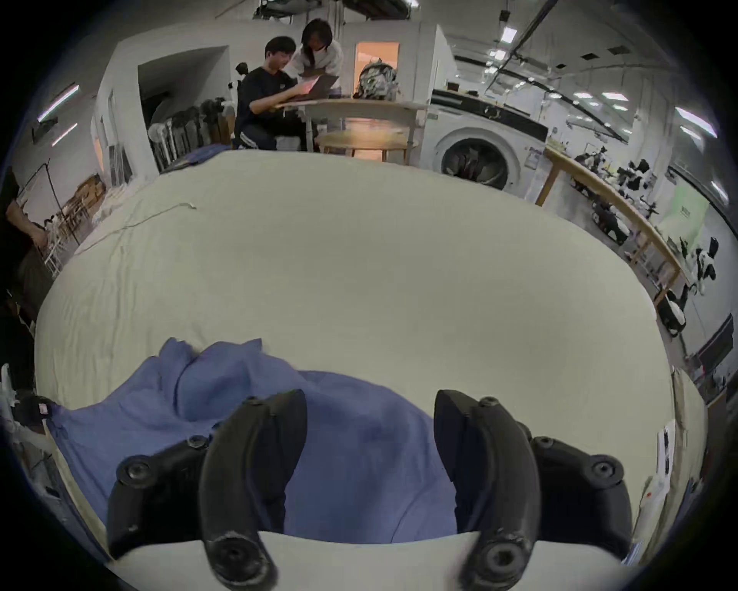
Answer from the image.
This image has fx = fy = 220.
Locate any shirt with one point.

(359, 440)

